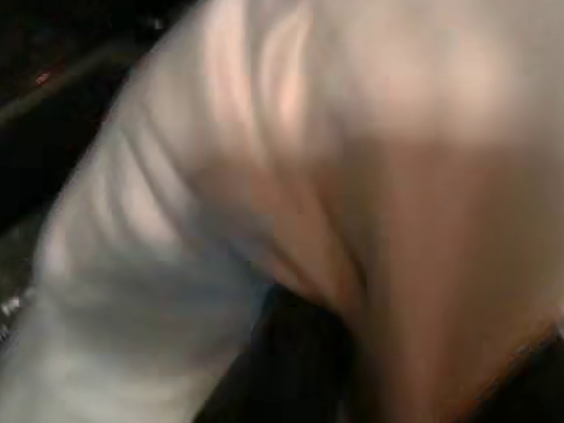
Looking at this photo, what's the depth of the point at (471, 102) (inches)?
2.8 inches

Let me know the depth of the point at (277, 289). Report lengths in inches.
3.2 inches

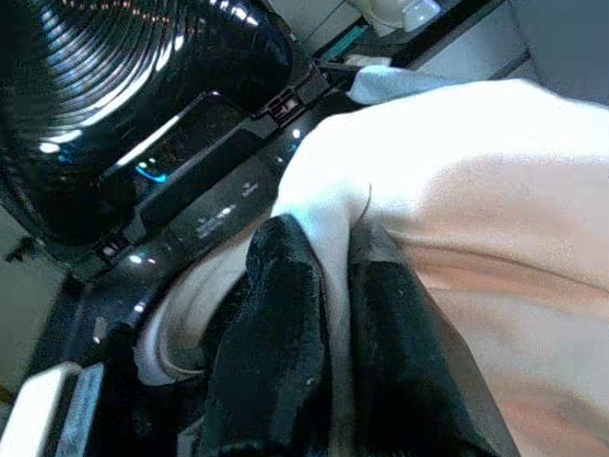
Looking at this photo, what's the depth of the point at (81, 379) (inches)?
4.7 inches

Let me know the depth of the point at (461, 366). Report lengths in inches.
2.4 inches

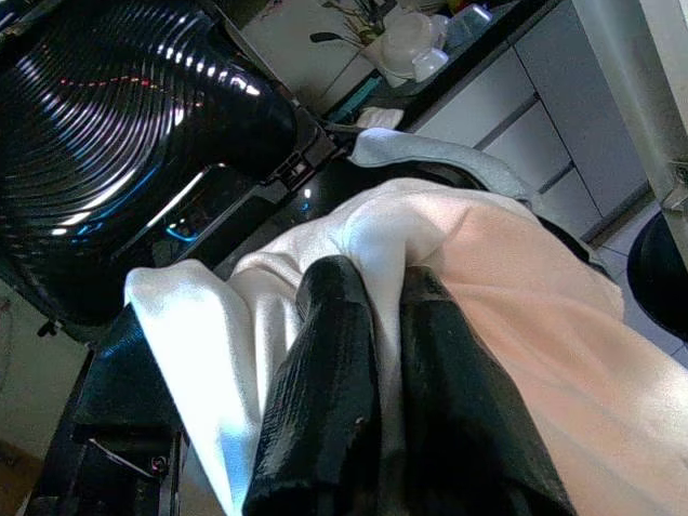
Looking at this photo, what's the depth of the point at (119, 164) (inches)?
22.1 inches

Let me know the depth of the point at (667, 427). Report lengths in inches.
3.8 inches

